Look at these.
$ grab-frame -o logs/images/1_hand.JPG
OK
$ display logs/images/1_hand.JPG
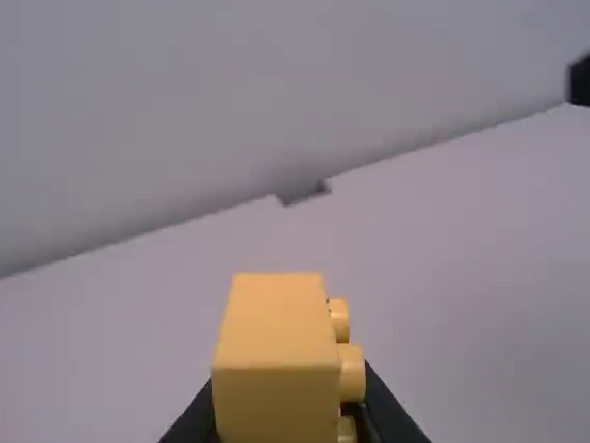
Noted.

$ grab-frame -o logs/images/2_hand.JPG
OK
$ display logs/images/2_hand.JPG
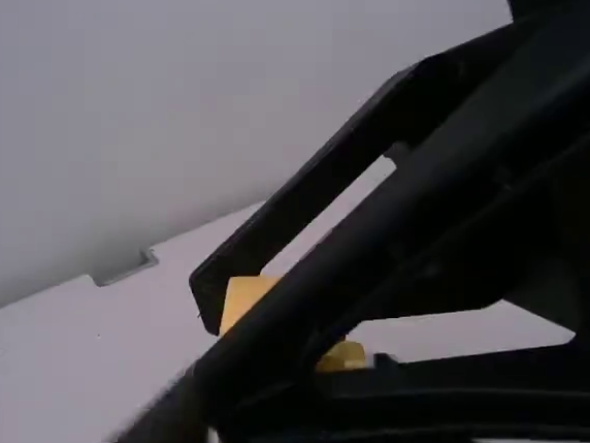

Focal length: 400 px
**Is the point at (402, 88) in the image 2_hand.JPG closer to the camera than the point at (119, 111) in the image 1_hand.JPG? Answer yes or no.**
yes

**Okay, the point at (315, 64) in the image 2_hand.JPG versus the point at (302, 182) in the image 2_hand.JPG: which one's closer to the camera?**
the point at (302, 182) in the image 2_hand.JPG

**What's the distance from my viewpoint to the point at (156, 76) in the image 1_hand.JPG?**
about 38.9 centimeters

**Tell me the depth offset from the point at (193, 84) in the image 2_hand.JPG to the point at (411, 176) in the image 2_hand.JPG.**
about -37.7 centimeters

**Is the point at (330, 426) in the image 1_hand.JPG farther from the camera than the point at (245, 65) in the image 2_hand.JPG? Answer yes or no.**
no

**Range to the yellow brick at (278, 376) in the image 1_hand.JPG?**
about 5.9 centimeters

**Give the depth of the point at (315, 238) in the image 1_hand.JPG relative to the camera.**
about 44.1 centimeters

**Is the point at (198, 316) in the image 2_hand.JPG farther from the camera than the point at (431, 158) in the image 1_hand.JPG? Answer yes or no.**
no

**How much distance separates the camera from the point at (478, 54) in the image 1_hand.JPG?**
about 52.9 centimeters

